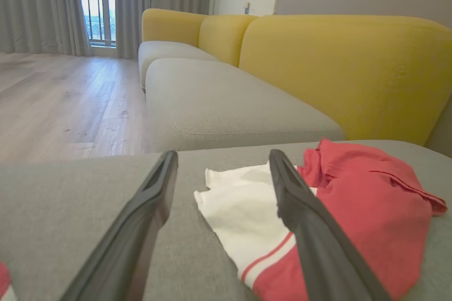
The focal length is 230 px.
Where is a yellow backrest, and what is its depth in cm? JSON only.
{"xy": [367, 66], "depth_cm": 70.2}
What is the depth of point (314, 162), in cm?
34.3
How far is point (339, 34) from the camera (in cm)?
81.7
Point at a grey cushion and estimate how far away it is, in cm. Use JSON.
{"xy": [216, 108], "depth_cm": 65.5}
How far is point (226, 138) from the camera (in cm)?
57.7
